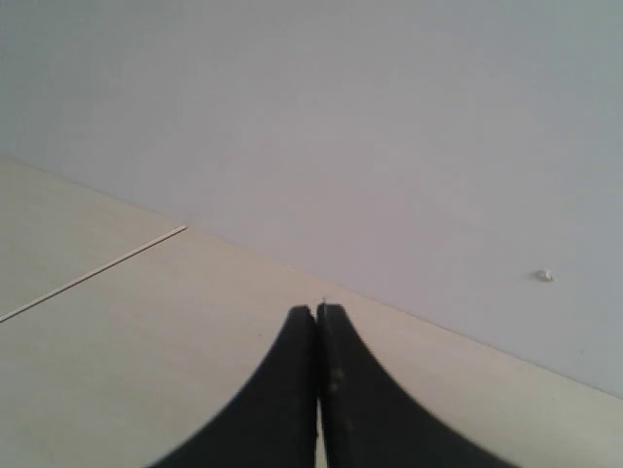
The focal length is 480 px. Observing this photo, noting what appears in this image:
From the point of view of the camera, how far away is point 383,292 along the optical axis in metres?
0.705

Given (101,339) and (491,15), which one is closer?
(101,339)

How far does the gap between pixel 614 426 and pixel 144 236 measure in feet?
2.194

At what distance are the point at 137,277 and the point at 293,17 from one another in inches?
15.05

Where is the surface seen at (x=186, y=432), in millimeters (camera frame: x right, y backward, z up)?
(-102, -399, -182)

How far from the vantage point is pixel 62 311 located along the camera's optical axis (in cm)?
50.6

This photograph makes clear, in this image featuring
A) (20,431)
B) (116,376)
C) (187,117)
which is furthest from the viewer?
(187,117)

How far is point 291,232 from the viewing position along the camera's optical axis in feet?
2.365

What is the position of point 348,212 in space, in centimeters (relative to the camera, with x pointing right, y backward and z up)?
(5.4, -67.9, 0.0)

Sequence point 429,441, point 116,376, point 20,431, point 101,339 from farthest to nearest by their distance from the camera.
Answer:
point 101,339
point 116,376
point 20,431
point 429,441

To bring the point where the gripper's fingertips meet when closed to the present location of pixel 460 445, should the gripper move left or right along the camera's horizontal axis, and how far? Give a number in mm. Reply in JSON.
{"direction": "right", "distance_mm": 18}

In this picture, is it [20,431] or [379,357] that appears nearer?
[20,431]

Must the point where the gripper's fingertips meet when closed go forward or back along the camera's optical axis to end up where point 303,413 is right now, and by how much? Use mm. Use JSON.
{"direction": "back", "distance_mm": 46}

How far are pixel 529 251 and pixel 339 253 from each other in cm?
25.3

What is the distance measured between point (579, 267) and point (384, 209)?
25.1 cm

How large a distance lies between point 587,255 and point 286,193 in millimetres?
400

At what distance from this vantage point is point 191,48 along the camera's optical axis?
2.197ft

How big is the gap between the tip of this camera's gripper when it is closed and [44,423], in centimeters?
35.2

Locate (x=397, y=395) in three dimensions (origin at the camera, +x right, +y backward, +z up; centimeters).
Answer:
(1.4, -7.7, -2.9)

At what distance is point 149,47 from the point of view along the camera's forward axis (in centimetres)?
69.1

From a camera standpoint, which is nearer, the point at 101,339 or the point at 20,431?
the point at 20,431

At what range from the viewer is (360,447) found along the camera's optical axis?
0.062 metres

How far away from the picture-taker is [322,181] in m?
0.676

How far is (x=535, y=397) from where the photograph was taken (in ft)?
1.958

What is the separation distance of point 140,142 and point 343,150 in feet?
1.076

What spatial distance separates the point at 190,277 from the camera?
2.098ft

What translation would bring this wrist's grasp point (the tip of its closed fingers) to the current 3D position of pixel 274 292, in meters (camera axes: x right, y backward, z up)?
(-0.050, -0.540, -0.079)
